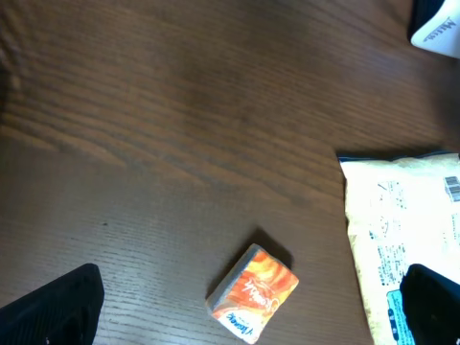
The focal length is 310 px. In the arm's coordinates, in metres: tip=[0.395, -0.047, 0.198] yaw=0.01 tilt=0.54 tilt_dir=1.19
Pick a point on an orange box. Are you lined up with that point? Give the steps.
Orange box: pixel (259, 284)
Going straight down, the gripper lands at: (199, 216)
Offset right in the picture ≈ 0.050 m
Offset up in the picture ≈ -0.057 m
Picture right, in the arm's axes = (cos(yaw), sin(yaw)) = (cos(0.01), sin(0.01)) = (1.000, 0.010)
Picture up, in the arm's axes = (-sin(yaw), cos(yaw)) = (-0.010, 1.000)
Move = offset right × picture right + offset up × picture up = 0.050 × (1.000, 0.010) + (-0.057) × (-0.010, 1.000) = (0.051, -0.057) m
Goal = tip + move = (0.395, -0.047) + (0.051, -0.057) = (0.446, -0.104) m
Length of the move = √(0.051² + (-0.057)²) = 0.076 m
Lined up (within 0.02 m)? 0.076 ≥ 0.02, so no
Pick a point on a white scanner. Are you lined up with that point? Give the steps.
White scanner: pixel (459, 28)
Going straight down, the gripper lands at: (199, 216)
Offset right in the picture ≈ 0.244 m
Offset up in the picture ≈ 0.188 m
Picture right, in the arm's axes = (cos(yaw), sin(yaw)) = (cos(0.01), sin(0.01)) = (1.000, 0.010)
Picture up, in the arm's axes = (-sin(yaw), cos(yaw)) = (-0.010, 1.000)
Move = offset right × picture right + offset up × picture up = 0.244 × (1.000, 0.010) + 0.188 × (-0.010, 1.000) = (0.242, 0.190) m
Goal = tip + move = (0.395, -0.047) + (0.242, 0.190) = (0.637, 0.143) m
Length of the move = √(0.242² + 0.190²) = 0.308 m
Lined up (within 0.02 m)? 0.308 ≥ 0.02, so no
